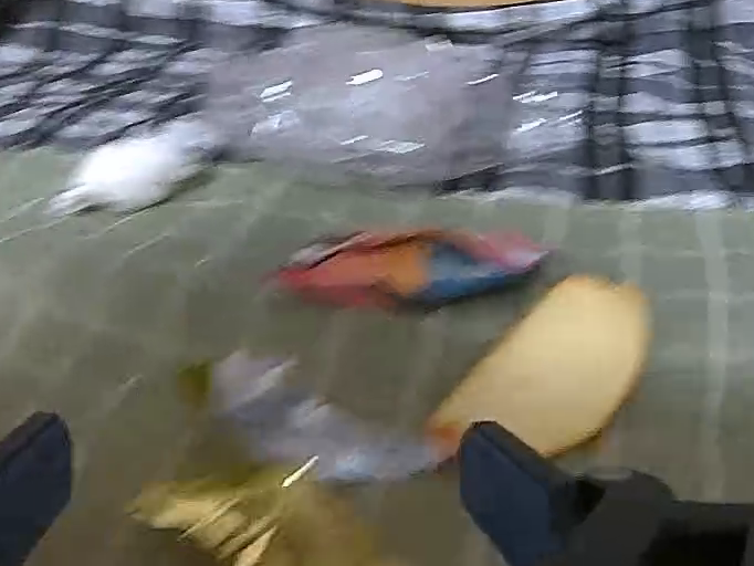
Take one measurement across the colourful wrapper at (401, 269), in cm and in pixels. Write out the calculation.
Physical span ≈ 8.6 cm
Edge pixels: (282, 269), (538, 269)
Span in pixels = 538 − 282 = 256 px
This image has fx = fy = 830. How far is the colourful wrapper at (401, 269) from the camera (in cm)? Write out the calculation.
Distance from the camera = focal length × physical span ÷ span in pixels = 830 × 8.6 ÷ 256 = 27.9 cm
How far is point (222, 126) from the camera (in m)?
0.379
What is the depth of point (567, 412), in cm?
21.0
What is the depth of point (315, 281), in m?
0.271
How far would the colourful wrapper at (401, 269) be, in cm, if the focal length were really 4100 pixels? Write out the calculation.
Distance from the camera = focal length × physical span ÷ span in pixels = 4100 × 8.6 ÷ 256 = 137.7 cm
